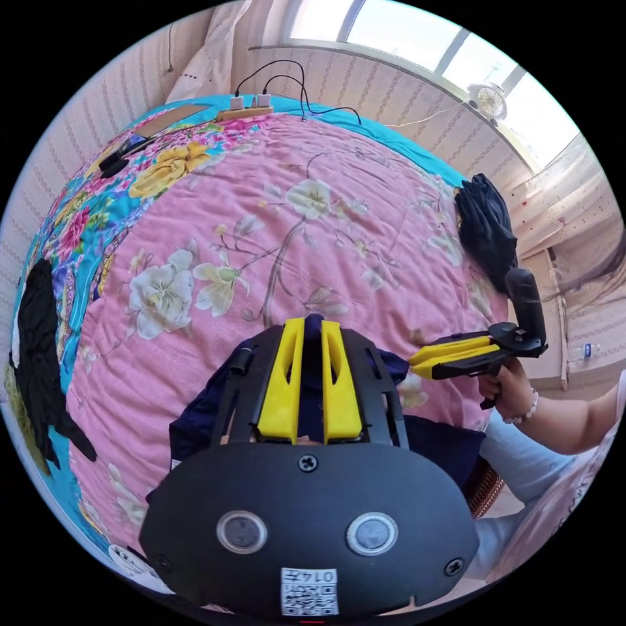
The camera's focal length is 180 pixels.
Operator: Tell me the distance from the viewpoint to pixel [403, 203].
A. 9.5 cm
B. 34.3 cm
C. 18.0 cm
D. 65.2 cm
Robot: B
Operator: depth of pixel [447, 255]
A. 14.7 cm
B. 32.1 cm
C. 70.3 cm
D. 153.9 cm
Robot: B
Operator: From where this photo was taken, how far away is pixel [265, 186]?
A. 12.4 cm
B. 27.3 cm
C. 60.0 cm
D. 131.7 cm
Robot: B
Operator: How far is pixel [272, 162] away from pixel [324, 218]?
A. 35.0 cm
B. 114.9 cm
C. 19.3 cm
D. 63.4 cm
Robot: C
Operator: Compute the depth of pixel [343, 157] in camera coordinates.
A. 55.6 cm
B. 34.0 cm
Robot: B
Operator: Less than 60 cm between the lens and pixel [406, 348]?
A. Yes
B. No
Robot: A
